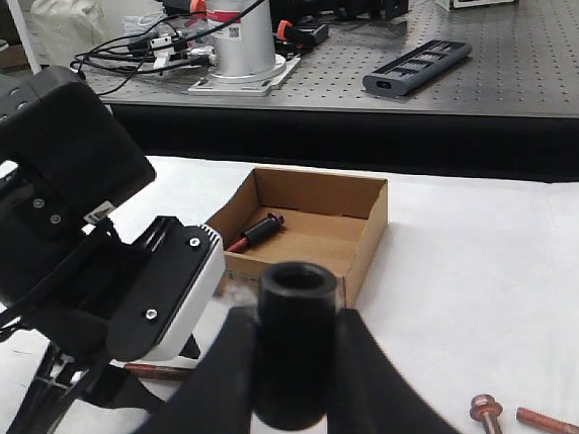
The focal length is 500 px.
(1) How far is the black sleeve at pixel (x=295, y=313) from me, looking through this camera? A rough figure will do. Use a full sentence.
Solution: Relative to the camera, the black sleeve at pixel (x=295, y=313) sits at a depth of 10 cm.
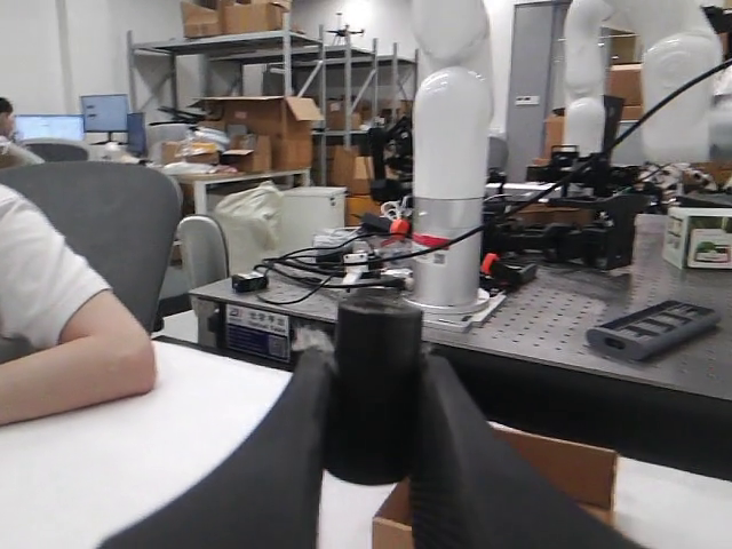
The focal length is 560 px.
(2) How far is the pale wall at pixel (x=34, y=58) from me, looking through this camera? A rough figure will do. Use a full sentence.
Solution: Relative to the camera, the pale wall at pixel (x=34, y=58) sits at a depth of 416 cm.
